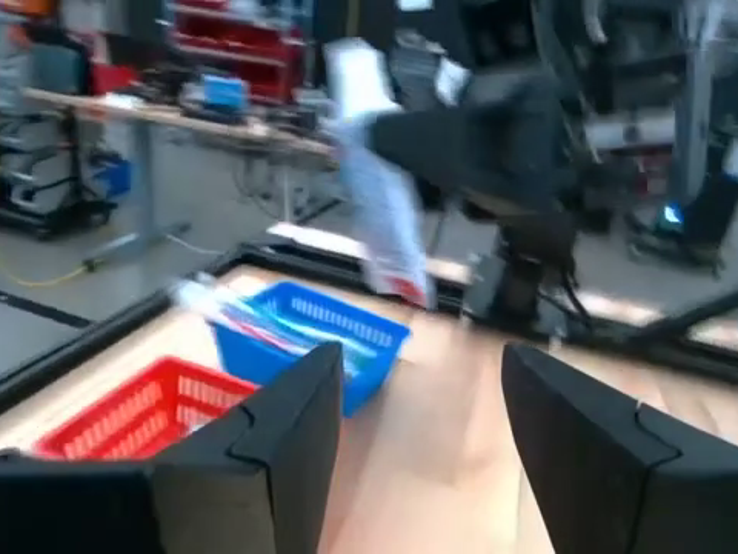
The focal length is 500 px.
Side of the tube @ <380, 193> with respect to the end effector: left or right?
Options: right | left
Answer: left
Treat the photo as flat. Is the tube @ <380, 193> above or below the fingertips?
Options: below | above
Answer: above
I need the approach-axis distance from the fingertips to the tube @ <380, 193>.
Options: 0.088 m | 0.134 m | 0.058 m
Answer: 0.088 m
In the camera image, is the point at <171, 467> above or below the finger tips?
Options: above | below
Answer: below
